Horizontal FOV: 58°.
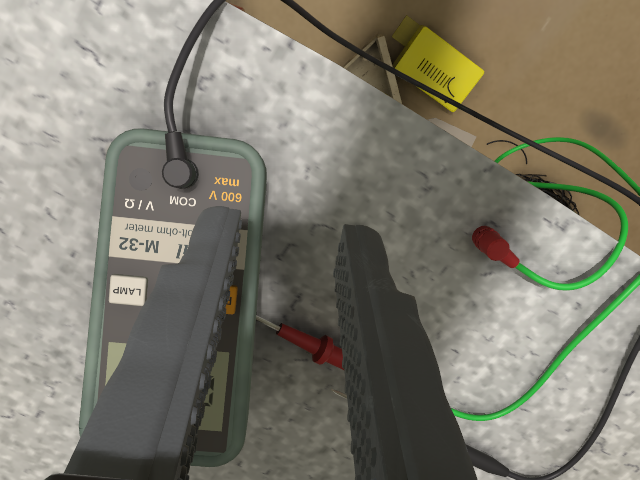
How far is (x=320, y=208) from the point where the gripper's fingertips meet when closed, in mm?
92

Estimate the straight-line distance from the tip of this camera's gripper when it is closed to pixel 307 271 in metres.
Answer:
0.104

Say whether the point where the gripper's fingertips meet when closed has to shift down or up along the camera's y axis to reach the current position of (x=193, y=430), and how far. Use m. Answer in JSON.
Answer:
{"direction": "down", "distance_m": 0.030}

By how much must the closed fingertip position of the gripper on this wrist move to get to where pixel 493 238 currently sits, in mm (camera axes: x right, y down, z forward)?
(84, -1, 82)

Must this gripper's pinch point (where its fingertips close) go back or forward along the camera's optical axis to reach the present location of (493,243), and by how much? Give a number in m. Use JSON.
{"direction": "forward", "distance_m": 0.080}

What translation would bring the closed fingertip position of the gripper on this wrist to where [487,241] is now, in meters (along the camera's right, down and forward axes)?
(0.082, 0.000, 0.084)

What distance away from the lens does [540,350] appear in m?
0.295

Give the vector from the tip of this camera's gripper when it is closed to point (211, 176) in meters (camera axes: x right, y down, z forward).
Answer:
(-0.032, -0.025, 0.050)

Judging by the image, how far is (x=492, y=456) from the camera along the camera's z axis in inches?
12.78

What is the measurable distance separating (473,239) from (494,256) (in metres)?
0.016

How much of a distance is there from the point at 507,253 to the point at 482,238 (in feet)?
0.041

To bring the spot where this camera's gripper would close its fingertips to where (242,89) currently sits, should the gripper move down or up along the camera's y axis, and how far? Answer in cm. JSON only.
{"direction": "up", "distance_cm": 6.2}

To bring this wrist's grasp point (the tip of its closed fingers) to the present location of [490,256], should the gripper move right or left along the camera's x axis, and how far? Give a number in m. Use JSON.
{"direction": "right", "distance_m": 0.083}

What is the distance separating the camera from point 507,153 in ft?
1.407

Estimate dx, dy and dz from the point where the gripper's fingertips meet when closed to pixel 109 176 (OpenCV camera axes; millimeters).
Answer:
(-69, -24, 46)

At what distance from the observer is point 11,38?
22.4 cm

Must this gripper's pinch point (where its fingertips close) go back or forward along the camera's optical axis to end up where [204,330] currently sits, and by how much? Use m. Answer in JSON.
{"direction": "back", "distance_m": 0.060}

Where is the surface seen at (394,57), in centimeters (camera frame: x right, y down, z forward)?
(12.3, -30.2, 95.6)

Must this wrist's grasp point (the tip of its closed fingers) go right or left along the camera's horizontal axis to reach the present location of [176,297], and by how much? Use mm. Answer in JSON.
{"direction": "left", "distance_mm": 20}
